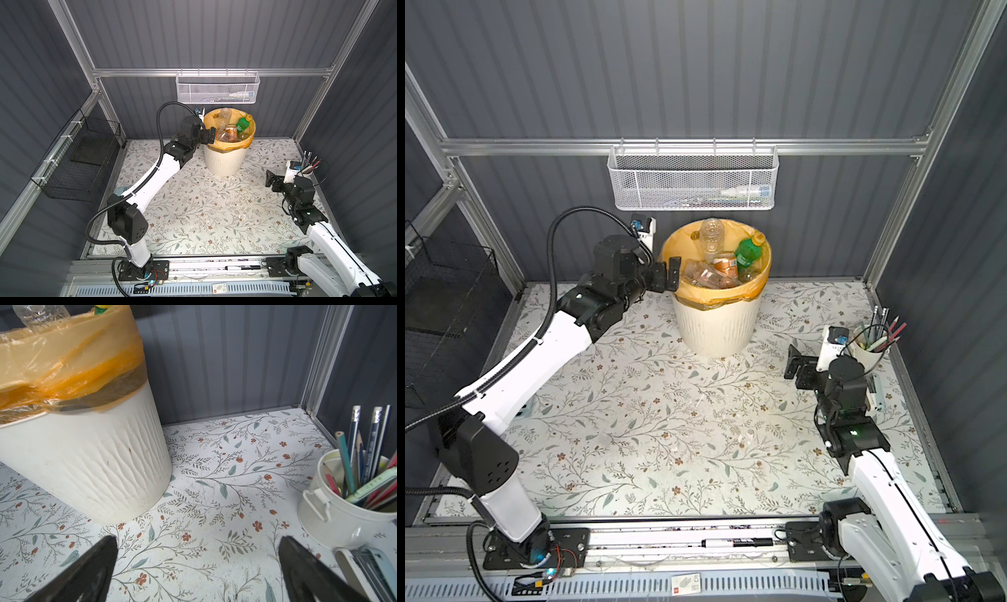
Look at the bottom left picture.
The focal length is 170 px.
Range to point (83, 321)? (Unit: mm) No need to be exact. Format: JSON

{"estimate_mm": 152}

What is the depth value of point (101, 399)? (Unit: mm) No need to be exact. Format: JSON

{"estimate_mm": 185}

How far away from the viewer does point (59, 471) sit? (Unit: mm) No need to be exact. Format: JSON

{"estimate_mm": 212}

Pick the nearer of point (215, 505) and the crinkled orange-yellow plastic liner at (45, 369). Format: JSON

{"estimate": "crinkled orange-yellow plastic liner at (45, 369)"}

